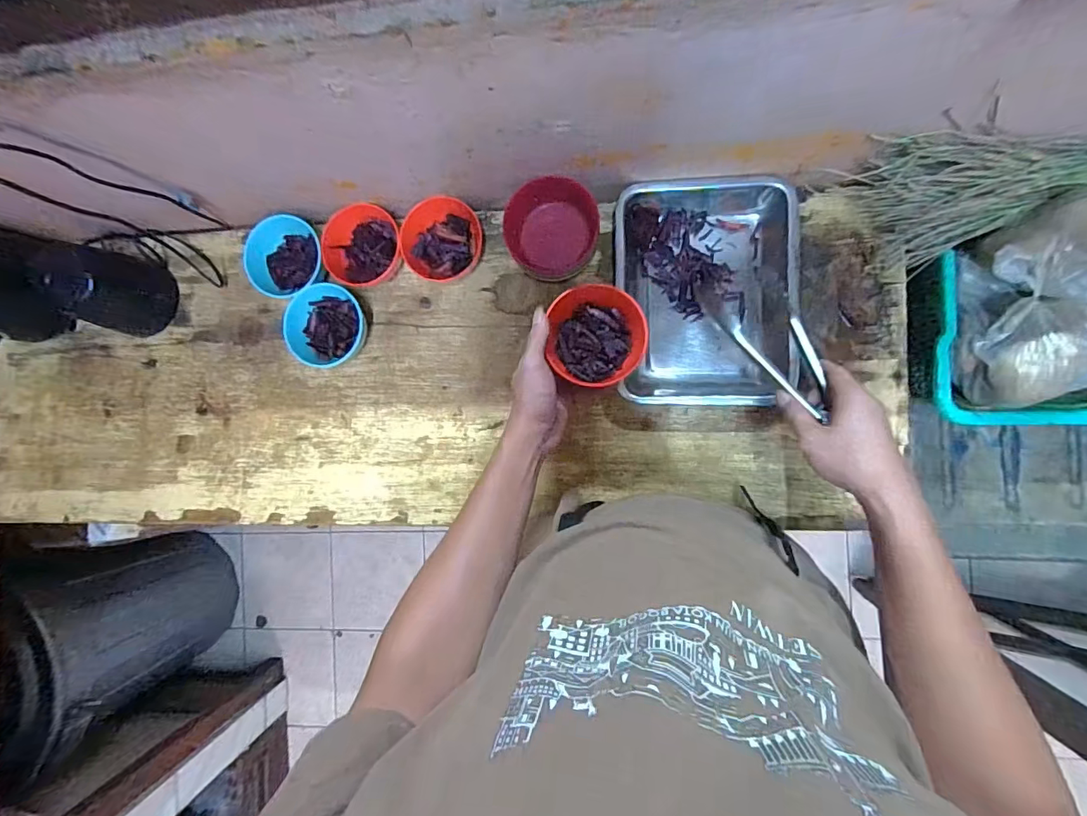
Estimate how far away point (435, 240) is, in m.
0.640
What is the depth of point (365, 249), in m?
0.657
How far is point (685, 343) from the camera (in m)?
0.596
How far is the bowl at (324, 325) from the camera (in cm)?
68.3
